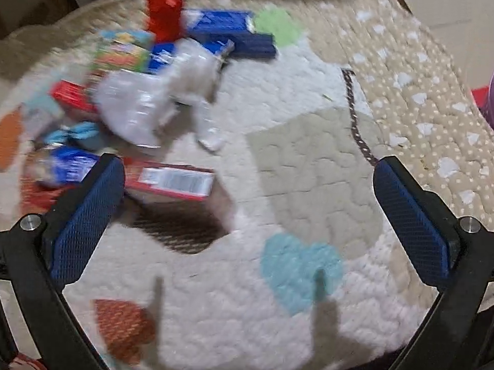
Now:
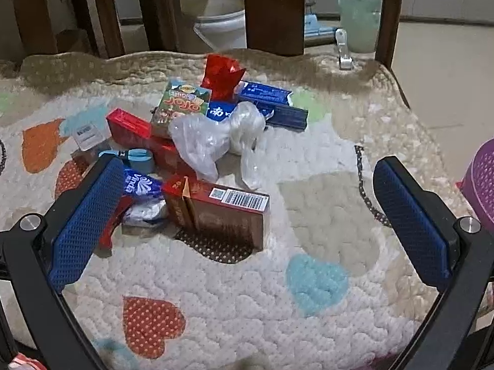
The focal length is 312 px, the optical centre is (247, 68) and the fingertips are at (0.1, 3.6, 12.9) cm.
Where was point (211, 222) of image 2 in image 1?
[162, 207]
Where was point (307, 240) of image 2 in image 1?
[285, 213]
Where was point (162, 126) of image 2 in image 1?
[91, 93]
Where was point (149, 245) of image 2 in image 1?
[107, 238]
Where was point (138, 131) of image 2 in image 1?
[77, 102]
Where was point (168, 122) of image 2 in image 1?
[98, 87]
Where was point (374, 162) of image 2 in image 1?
[368, 93]
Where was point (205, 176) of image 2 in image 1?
[142, 148]
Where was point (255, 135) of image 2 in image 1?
[207, 79]
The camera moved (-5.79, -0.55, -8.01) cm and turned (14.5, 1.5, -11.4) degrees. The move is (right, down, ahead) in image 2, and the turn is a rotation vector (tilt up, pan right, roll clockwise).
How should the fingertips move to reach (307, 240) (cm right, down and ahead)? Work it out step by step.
In image 1: (285, 213)
Lens distortion: too large to triangulate
Depth ≈ 25.1 cm
Right of the camera ≈ 5.5 cm
Down from the camera ≈ 15.8 cm
From the fingertips = (right, down, depth) - fingertips = (5.5, 15.8, 25.1) - (0.1, 3.6, 12.9) = (5.4, 12.2, 12.2) cm
Between the fingers? no
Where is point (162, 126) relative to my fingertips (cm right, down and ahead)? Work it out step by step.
In image 1: (91, 93)
Lens distortion: too large to triangulate
Depth ≈ 31.3 cm
Right of the camera ≈ -8.9 cm
Down from the camera ≈ 6.1 cm
From the fingertips = (right, down, depth) - fingertips = (-8.9, 6.1, 31.3) - (0.1, 3.6, 12.9) = (-9.0, 2.5, 18.4) cm
Between the fingers? no
